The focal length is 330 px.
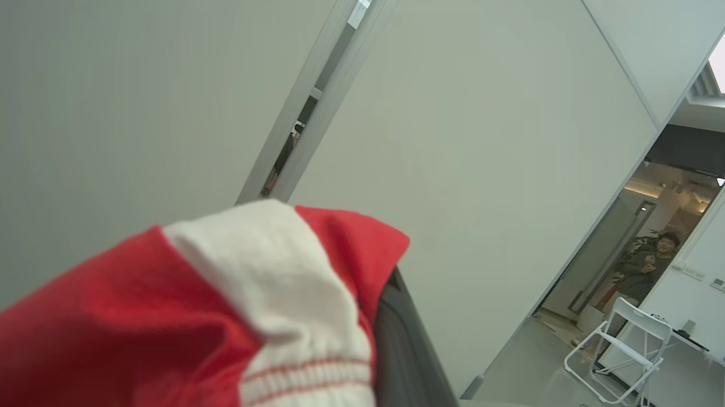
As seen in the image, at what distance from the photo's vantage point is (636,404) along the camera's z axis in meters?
2.808

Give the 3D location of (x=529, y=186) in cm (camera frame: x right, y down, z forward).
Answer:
(44.9, -4.5, 90.2)

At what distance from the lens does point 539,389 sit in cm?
226.9

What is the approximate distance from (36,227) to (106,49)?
11.77 inches

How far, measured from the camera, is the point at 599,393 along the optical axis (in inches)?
105.65

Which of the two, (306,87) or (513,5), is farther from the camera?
(513,5)

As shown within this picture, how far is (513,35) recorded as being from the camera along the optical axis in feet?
2.295

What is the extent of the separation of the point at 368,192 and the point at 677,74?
1045 millimetres

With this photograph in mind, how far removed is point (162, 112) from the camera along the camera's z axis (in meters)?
0.499

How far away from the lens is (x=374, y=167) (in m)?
0.686

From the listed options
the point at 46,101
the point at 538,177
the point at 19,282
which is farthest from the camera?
the point at 538,177

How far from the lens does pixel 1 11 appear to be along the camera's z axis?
1.230 feet

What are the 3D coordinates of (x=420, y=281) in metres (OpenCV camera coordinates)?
(0.151, 0.206, 0.868)

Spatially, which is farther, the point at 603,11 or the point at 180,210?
the point at 603,11

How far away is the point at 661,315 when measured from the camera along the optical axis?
120.87 inches

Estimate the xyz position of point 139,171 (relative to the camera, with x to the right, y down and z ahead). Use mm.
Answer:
(-360, -52, 515)

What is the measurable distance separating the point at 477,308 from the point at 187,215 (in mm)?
854

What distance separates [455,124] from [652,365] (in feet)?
10.049

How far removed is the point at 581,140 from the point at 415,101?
558 millimetres

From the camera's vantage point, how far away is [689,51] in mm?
974

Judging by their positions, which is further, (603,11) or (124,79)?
(603,11)

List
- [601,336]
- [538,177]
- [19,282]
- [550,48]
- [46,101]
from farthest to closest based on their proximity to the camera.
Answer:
[601,336]
[538,177]
[550,48]
[19,282]
[46,101]

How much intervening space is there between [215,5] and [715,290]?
4.210 meters
